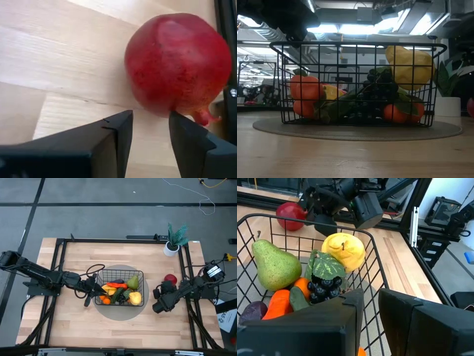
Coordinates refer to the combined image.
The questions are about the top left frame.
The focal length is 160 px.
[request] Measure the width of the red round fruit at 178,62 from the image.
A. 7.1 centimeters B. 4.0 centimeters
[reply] A. 7.1 centimeters
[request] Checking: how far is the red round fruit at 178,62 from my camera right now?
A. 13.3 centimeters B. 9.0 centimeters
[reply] B. 9.0 centimeters
